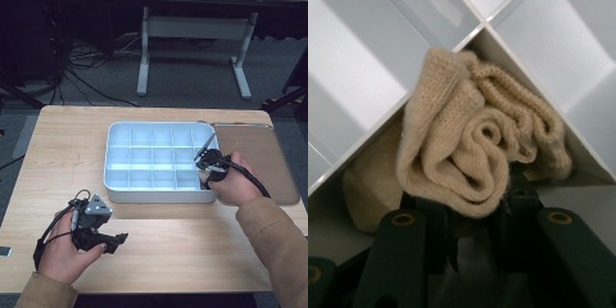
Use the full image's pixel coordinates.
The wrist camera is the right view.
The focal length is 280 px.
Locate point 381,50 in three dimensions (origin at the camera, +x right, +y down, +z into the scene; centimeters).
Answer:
(-3.5, -4.5, 11.8)

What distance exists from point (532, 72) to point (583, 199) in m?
0.069

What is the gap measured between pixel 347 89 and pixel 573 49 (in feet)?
0.343

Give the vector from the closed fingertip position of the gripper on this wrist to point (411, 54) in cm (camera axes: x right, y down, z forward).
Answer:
(-2.2, -5.0, 0.8)

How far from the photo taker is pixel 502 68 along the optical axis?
0.072 m

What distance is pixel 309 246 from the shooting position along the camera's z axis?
0.075 meters

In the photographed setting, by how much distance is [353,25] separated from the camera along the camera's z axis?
0.378 ft

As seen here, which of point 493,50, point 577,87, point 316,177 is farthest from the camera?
point 577,87

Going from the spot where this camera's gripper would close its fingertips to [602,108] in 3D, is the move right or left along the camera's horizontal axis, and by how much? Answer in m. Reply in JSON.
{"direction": "right", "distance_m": 0.061}

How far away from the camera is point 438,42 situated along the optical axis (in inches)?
4.68

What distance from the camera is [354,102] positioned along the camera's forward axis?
0.391 feet

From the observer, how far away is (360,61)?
0.385 feet

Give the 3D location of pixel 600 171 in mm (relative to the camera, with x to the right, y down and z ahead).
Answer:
(41, 5, 88)

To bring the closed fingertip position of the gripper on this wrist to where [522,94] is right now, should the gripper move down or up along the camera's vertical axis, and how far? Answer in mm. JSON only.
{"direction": "up", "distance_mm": 22}

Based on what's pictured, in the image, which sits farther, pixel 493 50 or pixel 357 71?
pixel 357 71

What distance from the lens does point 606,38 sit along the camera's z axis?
0.135 meters

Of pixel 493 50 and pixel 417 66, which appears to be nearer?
pixel 493 50

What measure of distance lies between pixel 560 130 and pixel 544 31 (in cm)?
7.7

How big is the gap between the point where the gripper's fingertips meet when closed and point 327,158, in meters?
0.060

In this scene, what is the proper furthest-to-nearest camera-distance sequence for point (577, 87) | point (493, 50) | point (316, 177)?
1. point (577, 87)
2. point (316, 177)
3. point (493, 50)

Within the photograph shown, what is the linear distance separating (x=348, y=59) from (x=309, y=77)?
1.8 cm

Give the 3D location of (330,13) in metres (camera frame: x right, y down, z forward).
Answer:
(-0.056, -0.059, 0.113)

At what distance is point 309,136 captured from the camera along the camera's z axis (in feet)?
0.385

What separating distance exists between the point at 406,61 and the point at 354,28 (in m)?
0.025

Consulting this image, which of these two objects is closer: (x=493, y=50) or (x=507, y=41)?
(x=493, y=50)

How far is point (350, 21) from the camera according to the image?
11.5 centimetres

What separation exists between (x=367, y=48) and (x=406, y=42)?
17 mm
